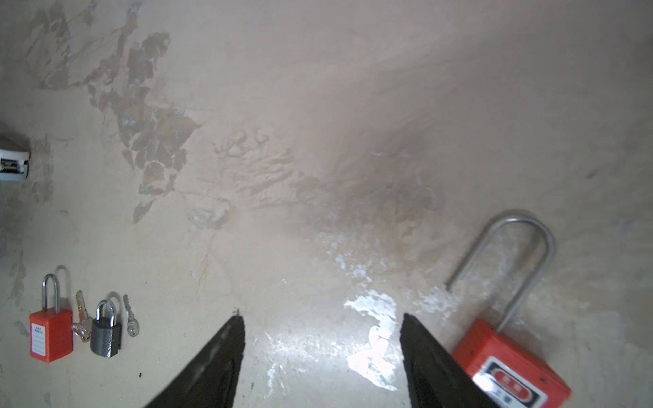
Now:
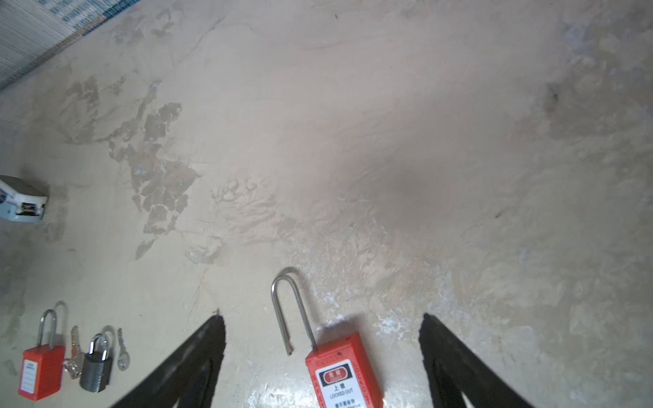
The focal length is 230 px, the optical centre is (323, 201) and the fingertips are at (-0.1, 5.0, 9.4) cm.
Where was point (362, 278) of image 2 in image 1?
[401, 250]
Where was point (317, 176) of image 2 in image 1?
[346, 125]
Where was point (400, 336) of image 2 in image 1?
[446, 316]
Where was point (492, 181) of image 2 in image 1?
[588, 130]
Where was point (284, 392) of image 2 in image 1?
[308, 369]
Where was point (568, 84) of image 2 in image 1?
out of view
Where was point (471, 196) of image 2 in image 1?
[554, 150]
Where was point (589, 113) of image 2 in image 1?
out of view
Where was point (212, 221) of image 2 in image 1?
[217, 181]
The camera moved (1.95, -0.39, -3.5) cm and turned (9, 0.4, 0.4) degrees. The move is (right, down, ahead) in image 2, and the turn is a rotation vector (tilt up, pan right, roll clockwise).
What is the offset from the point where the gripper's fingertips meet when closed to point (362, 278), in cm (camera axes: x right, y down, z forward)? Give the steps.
Match in image 1: (401, 250)
Lens distortion: small
Without the rotation = (401, 250) rotated by (-9, -0.4, -0.4) degrees = (403, 289)
Shift in x = 403 - 362 = 41 px
Pixels from centre = 403 - 323 = 80 px
Depth = (focal length × move right - pixels from centre × move ahead) / shift = (230 × 1.95 - 80 × (-3.5)) / 41 = (448.5 - (-280)) / 41 = 728.5 / 41 = 17.8 cm
Right of the camera ≈ 3.1 cm
Down from the camera ≈ 5.6 cm
From the fingertips = (right, down, depth) - fingertips = (3.1, 5.6, 17.8) - (-0.1, 5.0, 9.4) = (3.2, 0.6, 8.4) cm
Is that point where the fingertips would close? no
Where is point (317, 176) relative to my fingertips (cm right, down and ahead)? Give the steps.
Match in image 1: (346, 125)
Lens distortion: small
Without the rotation = (346, 125) rotated by (-9, -0.4, -0.4) degrees = (343, 163)
Shift in x = 343 - 317 = 26 px
Pixels from centre = 343 - 323 = 20 px
Depth = (focal length × move right - pixels from centre × move ahead) / shift = (230 × 1.95 - 20 × (-3.5)) / 26 = (448.5 - (-70)) / 26 = 518.5 / 26 = 19.9 cm
Right of the camera ≈ -0.5 cm
Down from the camera ≈ -2.0 cm
From the fingertips = (right, down, depth) - fingertips = (-0.5, -2.0, 19.9) - (-0.1, 5.0, 9.4) = (-0.4, -7.0, 10.5) cm
Is that point where the fingertips would close? no
